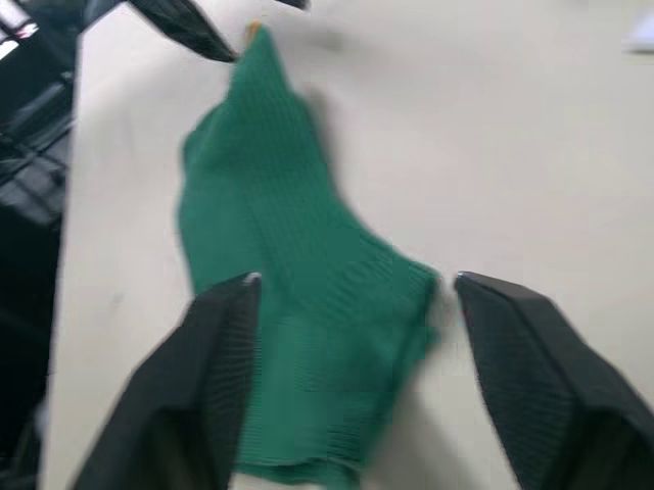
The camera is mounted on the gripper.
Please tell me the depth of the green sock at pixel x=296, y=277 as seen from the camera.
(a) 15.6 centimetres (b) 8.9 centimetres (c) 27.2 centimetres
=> a
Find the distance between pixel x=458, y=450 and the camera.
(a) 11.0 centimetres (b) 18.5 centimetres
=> a
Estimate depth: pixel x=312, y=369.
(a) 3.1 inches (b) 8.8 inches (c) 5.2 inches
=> c
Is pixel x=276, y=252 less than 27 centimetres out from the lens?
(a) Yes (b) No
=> a
